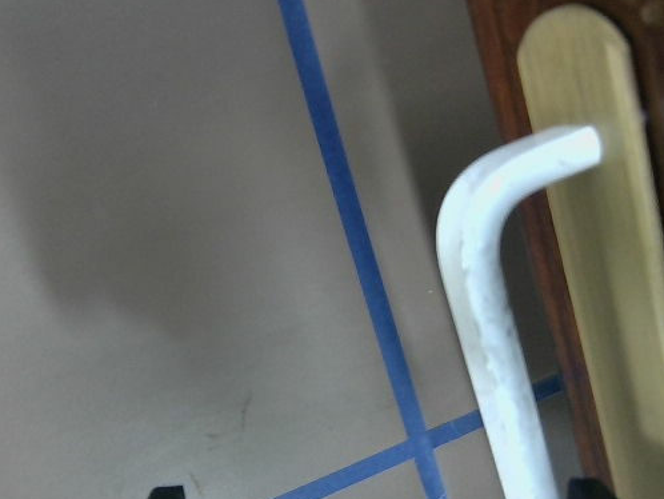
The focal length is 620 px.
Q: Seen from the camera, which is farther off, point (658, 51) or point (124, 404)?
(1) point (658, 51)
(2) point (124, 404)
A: (2) point (124, 404)
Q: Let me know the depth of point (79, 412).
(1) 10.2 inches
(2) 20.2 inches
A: (1) 10.2 inches
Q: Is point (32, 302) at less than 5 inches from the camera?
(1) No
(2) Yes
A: (1) No
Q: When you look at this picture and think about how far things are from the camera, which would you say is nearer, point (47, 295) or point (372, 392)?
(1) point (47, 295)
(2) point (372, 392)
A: (1) point (47, 295)
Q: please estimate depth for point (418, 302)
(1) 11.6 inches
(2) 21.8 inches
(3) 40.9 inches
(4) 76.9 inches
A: (1) 11.6 inches
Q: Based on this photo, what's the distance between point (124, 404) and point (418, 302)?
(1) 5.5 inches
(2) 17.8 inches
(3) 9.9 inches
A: (1) 5.5 inches
